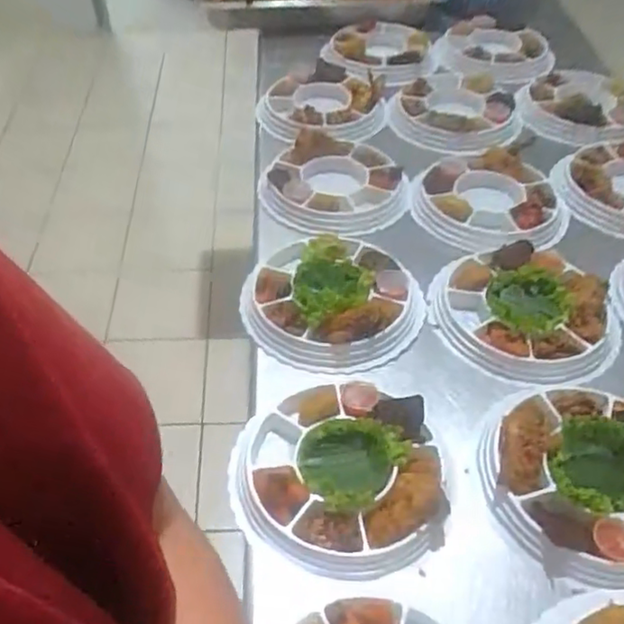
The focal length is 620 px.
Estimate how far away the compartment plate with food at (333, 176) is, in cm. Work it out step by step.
Opposite edges: (257, 185), (408, 185)
Physical size ≈ 22.9 cm
Apparent size = 408 − 257 = 151 px
Depth = focal length × physical size ÷ apparent size = 620 × 22.9 ÷ 151 = 94.0 cm
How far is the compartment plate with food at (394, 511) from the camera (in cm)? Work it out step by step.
Opposite edges: (228, 481), (446, 481)
Physical size ≈ 21.8 cm
Apparent size = 446 − 228 = 218 px
Depth = focal length × physical size ÷ apparent size = 620 × 21.8 ÷ 218 = 62.0 cm
